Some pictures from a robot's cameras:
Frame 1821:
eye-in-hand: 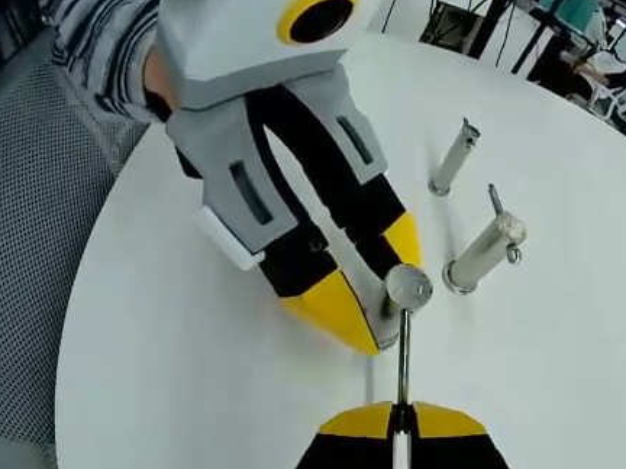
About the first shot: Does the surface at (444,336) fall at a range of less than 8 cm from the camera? nope
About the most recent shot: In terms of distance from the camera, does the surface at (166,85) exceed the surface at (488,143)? nope
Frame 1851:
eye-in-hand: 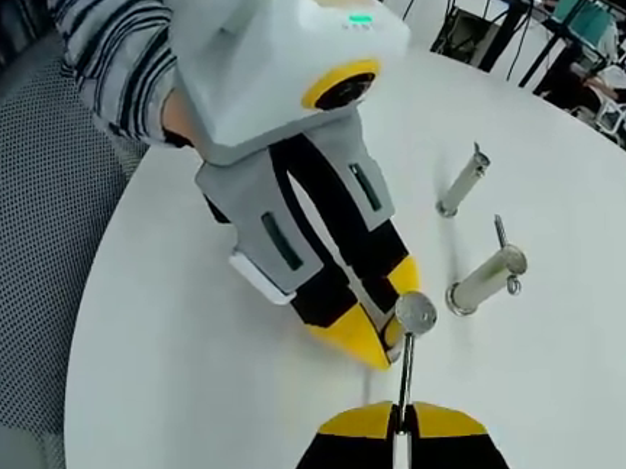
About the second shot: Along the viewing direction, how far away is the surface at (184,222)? 21.0 cm
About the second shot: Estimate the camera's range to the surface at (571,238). 23.9 cm
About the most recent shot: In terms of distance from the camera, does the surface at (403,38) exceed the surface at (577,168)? nope
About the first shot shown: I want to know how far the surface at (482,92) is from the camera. 34.6 cm
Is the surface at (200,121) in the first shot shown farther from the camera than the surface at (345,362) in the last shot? nope
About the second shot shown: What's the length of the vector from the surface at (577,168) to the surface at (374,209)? 39.4 cm
